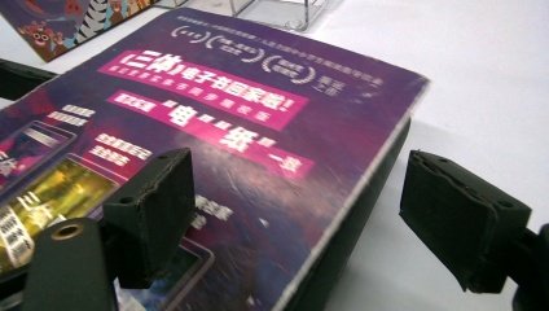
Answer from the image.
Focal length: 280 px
- the cover at (259, 97) depth estimate: 13.6 centimeters.
- the spot at (482, 51) depth estimate: 21.1 centimeters.
- the spot at (342, 188) depth estimate: 9.6 centimeters.
- the spot at (515, 17) depth estimate: 23.2 centimeters.
- the spot at (339, 158) depth estimate: 10.3 centimeters.
- the spot at (323, 118) depth estimate: 12.2 centimeters.
- depth of the spot at (53, 294): 4.4 centimeters.
